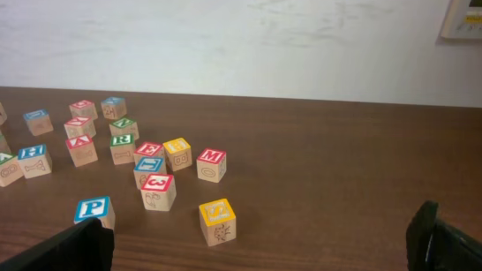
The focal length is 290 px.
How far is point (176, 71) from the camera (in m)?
0.616
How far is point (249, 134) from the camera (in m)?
0.492
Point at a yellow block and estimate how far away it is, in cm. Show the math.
Pixel: (216, 211)
Edges: (203, 216), (230, 208)
Apparent size = √((230 − 203)² + (216 − 208)²) = 28 px
Real size ≈ 2.9 cm
Depth = focal length × real size / apparent size = 290 × 2.9 / 28 = 30.0 cm
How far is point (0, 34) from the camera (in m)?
0.598
